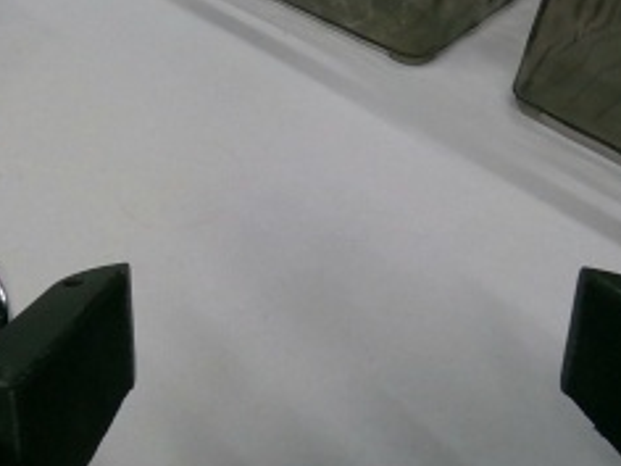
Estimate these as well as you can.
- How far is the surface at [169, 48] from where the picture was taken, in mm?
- About 228 millimetres
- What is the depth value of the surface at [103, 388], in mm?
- About 84 millimetres
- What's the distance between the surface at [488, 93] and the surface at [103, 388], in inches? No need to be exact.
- About 7 inches
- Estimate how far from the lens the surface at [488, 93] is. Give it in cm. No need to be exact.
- About 20 centimetres
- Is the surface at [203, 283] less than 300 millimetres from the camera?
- Yep
